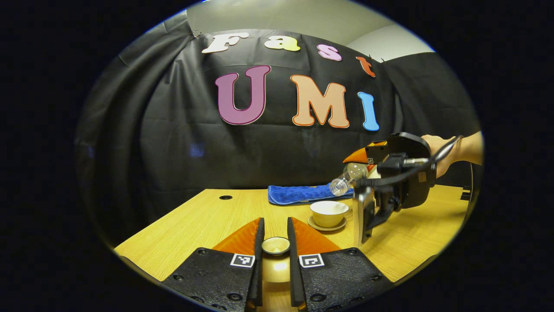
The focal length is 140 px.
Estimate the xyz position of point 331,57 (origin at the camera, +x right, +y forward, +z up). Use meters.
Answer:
(0.326, 0.619, 0.732)

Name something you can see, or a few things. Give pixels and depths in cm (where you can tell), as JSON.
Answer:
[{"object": "folded blue towel", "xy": [303, 193], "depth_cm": 44.4}, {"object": "table", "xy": [204, 216], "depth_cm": 30.1}, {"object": "teacup lid", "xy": [275, 245]}, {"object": "water bottle", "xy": [346, 180]}]

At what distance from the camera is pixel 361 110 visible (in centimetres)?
67.2

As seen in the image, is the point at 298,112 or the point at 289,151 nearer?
the point at 298,112

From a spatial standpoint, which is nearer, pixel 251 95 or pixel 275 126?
pixel 251 95

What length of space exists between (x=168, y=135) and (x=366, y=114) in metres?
1.062

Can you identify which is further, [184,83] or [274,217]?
[184,83]

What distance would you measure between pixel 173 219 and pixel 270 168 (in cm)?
47.8

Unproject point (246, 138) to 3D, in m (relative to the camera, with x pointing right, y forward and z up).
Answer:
(-0.150, 0.604, 0.101)

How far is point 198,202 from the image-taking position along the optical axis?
41.1 cm

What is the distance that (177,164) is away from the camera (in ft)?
1.713

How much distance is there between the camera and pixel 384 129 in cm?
70.5

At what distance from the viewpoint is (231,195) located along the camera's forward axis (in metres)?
0.531

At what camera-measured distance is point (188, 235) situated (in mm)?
192

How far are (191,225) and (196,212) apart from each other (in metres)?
0.092

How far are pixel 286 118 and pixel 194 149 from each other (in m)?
0.453

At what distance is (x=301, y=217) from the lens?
1.107 ft

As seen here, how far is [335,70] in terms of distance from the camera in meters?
0.626
